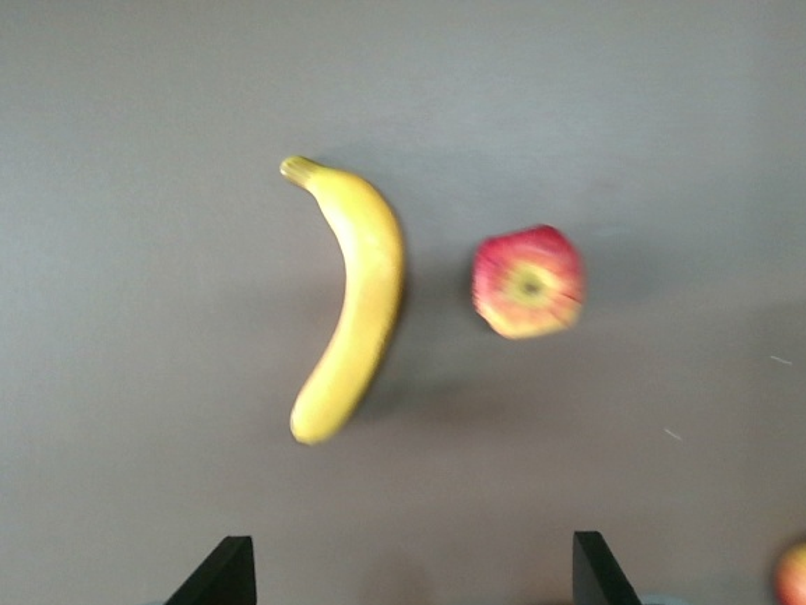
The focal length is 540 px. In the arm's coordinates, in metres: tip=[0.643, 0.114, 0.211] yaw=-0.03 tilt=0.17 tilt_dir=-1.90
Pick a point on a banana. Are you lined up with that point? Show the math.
Banana: at (361, 220)
Spot straight below the gripper: (451, 352)
Offset right in the image ~ -0.054 m
Offset up in the image ~ 0.091 m
Image right, in the arm's axes = (cos(yaw), sin(yaw)) = (cos(-0.03), sin(-0.03)) = (1.000, -0.030)
Image up, in the arm's axes = (-sin(yaw), cos(yaw)) = (0.030, 1.000)
Move = offset right * image right + offset up * image up = -0.054 * (1.000, -0.030) + 0.091 * (0.030, 1.000) = (-0.051, 0.093) m
Target = tip + move = (0.643, 0.114) + (-0.051, 0.093) = (0.592, 0.207) m
Distance to move = sqrt((-0.051)**2 + 0.093**2) = 0.106 m
Lined up (within 0.02 m)? 0.106 >= 0.02, so no
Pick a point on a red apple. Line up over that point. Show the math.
Red apple: at (528, 271)
Spot straight below the gripper: (451, 352)
Offset right in the image ~ 0.047 m
Offset up in the image ~ 0.062 m
Image right, in the arm's axes = (cos(yaw), sin(yaw)) = (cos(-0.03), sin(-0.03)) = (1.000, -0.030)
Image up, in the arm's axes = (-sin(yaw), cos(yaw)) = (0.030, 1.000)
Move = offset right * image right + offset up * image up = 0.047 * (1.000, -0.030) + 0.062 * (0.030, 1.000) = (0.049, 0.061) m
Target = tip + move = (0.643, 0.114) + (0.049, 0.061) = (0.692, 0.175) m
Distance to move = sqrt(0.049**2 + 0.061**2) = 0.078 m
Already lined up (within 0.02 m)? 0.078 >= 0.02, so no
